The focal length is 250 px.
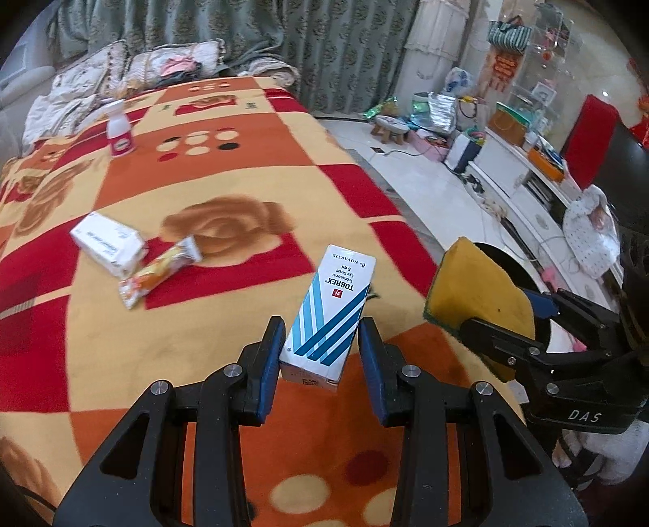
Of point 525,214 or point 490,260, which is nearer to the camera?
point 490,260

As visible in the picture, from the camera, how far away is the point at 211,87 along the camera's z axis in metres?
0.62

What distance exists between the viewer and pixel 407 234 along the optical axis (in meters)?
0.28

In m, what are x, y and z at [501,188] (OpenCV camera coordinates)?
(1.208, -0.515, 1.300)

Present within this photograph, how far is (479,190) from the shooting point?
1430mm

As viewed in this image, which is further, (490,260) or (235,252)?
(235,252)

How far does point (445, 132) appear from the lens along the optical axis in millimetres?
1606

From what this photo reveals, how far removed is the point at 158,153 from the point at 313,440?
0.44 metres

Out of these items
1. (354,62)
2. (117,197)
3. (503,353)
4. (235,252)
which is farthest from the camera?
(354,62)

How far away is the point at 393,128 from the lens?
5.207 ft

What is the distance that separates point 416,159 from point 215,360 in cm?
182.3

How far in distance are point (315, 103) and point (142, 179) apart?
202.0 centimetres

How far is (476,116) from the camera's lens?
1.40 m

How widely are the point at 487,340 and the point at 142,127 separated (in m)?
0.67

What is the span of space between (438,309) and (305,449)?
4.89 inches

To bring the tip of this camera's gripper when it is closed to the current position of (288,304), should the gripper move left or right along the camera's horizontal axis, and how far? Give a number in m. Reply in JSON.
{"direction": "left", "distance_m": 0.027}

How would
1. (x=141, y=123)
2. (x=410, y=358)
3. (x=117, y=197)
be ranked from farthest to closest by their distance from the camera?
(x=141, y=123), (x=117, y=197), (x=410, y=358)

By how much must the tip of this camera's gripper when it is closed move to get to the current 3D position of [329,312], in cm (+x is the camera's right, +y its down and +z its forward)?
(0.4, -1.4, -2.2)

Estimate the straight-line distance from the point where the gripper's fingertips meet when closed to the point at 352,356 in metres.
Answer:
0.07

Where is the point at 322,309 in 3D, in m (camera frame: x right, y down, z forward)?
(0.000, 0.019, 0.109)

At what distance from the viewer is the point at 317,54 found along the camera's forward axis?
1469 millimetres

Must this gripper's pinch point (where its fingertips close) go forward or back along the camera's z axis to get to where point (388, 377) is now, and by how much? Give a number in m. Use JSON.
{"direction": "back", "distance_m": 0.056}

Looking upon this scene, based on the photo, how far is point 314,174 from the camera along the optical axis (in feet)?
1.08

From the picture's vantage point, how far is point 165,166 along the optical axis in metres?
0.30

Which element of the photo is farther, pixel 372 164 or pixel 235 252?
pixel 372 164

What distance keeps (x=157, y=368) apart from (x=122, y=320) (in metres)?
0.06

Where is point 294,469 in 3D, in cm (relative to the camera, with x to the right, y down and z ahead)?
(-1.8, 13.5, 12.4)
